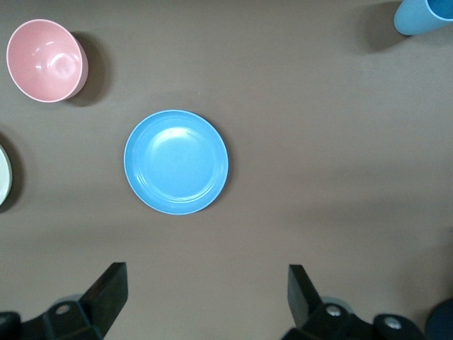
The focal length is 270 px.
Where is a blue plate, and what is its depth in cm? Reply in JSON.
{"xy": [177, 161], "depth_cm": 53.0}
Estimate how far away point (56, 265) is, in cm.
59.6
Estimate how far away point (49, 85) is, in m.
0.506
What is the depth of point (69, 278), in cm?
59.9
